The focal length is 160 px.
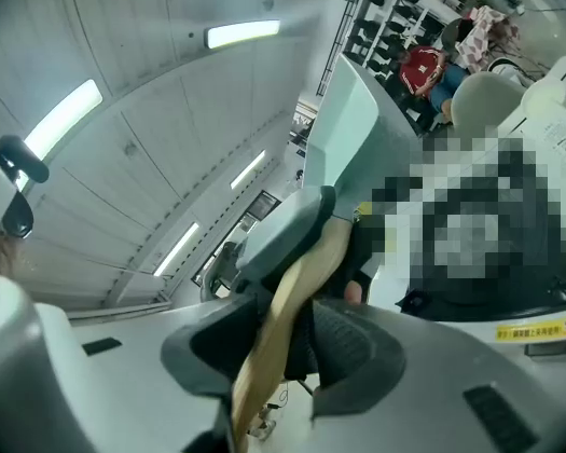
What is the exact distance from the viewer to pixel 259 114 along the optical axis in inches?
114.21

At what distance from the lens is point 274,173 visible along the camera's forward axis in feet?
15.74

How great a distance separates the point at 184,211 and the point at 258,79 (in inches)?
101.41

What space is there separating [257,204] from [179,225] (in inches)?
92.64

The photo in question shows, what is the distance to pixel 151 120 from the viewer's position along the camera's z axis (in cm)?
123.2

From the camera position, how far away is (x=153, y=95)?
1062 mm

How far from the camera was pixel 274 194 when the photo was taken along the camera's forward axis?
468.6cm

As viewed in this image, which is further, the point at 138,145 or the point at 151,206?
the point at 151,206

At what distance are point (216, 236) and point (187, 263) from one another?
3.518 ft

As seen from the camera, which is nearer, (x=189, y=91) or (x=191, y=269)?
(x=189, y=91)

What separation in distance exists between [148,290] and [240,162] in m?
3.48

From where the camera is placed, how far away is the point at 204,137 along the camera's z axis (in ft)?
6.91

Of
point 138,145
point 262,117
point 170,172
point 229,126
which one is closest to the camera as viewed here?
point 138,145

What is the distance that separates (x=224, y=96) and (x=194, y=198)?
5.649 feet

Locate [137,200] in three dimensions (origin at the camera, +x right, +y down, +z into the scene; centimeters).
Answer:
(-188.6, -31.9, 168.6)

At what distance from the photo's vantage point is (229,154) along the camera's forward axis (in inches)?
116.21

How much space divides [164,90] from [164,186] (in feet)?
4.23

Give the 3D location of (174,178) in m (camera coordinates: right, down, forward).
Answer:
(-1.600, -0.689, 2.077)

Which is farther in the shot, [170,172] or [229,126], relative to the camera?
[229,126]

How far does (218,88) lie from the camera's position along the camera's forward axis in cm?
168.4

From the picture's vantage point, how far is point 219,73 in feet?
4.96

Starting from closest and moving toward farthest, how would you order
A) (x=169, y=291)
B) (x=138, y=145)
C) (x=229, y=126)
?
(x=138, y=145)
(x=229, y=126)
(x=169, y=291)

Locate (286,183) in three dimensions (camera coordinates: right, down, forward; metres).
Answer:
(0.096, -1.271, 4.759)
